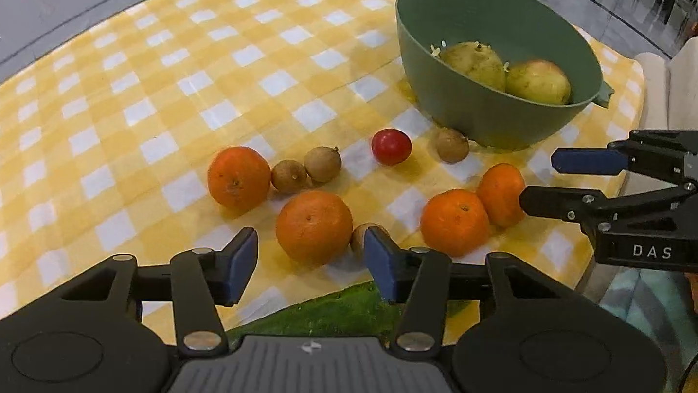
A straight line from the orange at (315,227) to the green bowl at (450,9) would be 28.0 centimeters long.
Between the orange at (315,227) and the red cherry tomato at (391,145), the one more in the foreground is the orange.
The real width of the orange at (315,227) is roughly 4.7 centimeters.
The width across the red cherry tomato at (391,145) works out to 3.1 centimeters.
